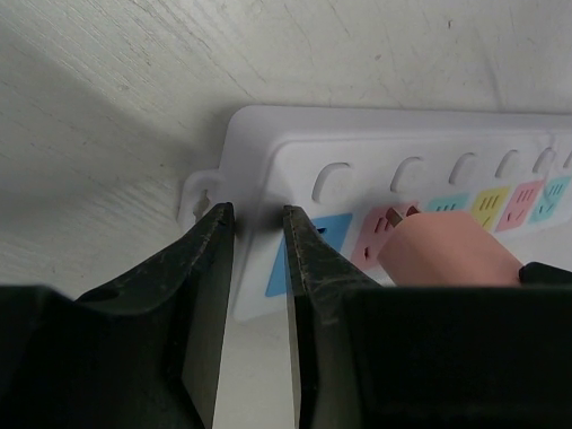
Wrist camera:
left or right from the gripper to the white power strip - Right
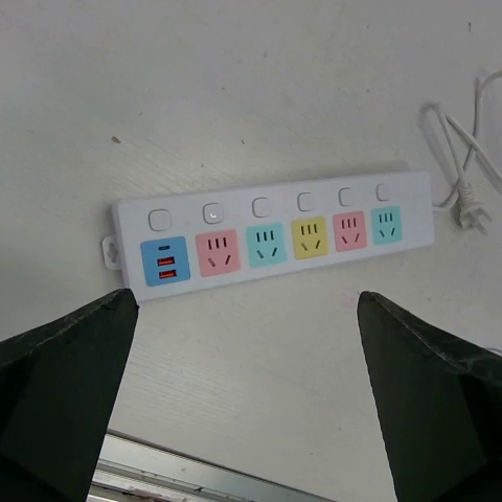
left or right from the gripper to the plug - Right
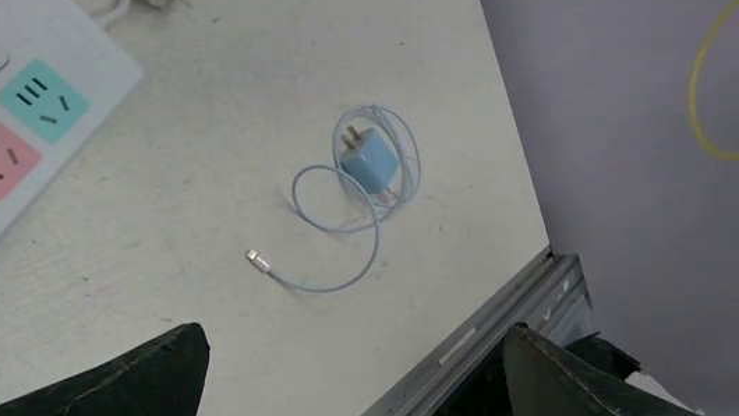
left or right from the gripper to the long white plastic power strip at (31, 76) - Left
